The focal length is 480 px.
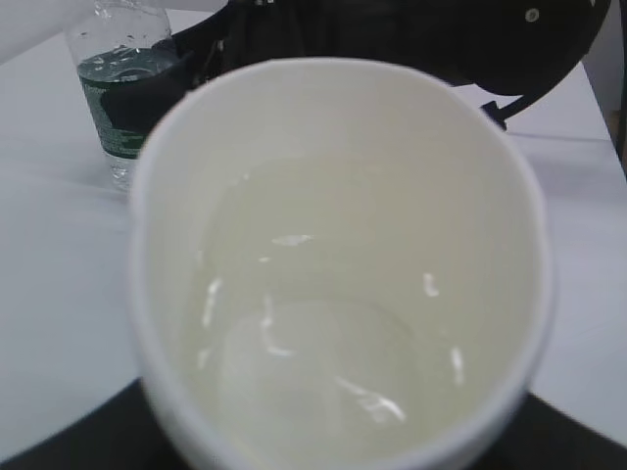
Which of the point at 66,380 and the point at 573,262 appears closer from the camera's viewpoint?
the point at 66,380

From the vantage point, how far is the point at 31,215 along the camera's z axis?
304mm

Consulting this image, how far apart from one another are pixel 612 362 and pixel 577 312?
0.095 ft

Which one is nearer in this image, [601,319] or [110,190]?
[601,319]

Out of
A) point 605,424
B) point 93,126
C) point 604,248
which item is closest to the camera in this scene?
point 605,424

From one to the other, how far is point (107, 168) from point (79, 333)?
14.3cm

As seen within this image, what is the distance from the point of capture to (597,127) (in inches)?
14.77

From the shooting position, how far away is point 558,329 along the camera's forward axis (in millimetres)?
234

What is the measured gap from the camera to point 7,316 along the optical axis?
9.66 inches

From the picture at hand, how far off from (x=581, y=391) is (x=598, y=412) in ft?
0.03

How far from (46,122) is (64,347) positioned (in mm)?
233

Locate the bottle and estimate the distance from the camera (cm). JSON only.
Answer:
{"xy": [95, 99], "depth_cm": 27.2}

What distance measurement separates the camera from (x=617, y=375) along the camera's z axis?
0.705 feet

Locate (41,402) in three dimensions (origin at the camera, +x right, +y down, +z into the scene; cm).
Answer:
(-11.8, 8.0, 21.0)

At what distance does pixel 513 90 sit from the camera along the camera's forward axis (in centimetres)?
24.3

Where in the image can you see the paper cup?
(333,196)

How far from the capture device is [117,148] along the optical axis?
0.953ft

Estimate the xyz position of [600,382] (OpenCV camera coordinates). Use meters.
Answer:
(0.125, 0.071, 0.213)

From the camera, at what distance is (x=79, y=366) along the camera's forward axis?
0.22 metres
